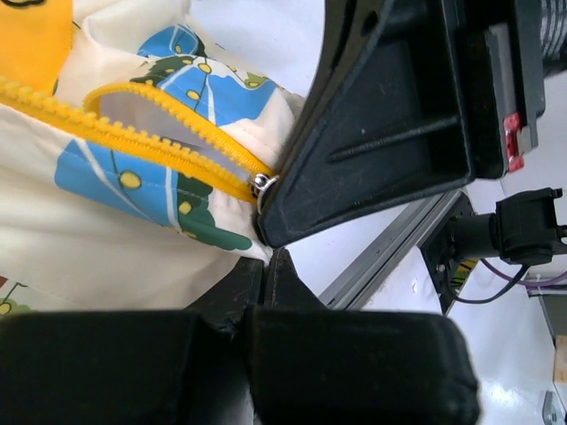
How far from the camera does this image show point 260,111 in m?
0.143

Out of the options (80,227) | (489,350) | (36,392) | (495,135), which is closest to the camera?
(36,392)

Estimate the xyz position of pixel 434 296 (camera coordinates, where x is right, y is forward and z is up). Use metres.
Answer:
(0.202, 0.463, -0.108)

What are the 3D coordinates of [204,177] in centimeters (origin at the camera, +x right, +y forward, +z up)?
(-2.9, 12.7, 1.4)

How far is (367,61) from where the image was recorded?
0.118m

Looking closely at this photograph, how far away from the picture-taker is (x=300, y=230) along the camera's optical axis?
0.124 m

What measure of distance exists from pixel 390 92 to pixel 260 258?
0.076m

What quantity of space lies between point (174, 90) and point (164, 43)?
0.421 ft

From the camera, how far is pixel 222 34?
0.303 metres

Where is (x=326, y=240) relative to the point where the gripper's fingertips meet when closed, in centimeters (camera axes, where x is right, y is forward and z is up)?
(4.9, 19.9, -0.8)

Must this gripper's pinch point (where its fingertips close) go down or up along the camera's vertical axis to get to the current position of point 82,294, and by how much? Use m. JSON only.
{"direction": "down", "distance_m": 0.028}

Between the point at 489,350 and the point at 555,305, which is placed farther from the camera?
the point at 555,305

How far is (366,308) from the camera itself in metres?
0.363

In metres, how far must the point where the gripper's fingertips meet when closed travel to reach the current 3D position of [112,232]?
0.092

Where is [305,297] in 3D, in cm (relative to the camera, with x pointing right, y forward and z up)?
(0.6, 9.0, -2.1)

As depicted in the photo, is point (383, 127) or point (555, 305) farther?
point (555, 305)

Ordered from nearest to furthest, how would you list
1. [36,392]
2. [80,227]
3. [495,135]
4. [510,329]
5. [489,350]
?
[36,392] < [495,135] < [80,227] < [489,350] < [510,329]

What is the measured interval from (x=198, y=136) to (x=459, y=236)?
0.469 meters

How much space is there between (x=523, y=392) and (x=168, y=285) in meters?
0.716

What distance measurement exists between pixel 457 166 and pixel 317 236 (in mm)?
217

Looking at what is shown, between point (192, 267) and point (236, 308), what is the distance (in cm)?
11.3

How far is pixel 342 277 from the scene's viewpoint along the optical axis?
355 millimetres

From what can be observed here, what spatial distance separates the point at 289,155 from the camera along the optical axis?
124 mm

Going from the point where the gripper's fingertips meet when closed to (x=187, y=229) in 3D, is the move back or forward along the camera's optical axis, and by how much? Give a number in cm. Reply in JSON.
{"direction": "back", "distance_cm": 2.2}

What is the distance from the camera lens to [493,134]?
11.9cm

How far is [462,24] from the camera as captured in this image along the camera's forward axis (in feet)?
0.381

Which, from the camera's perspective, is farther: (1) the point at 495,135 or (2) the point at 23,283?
(2) the point at 23,283
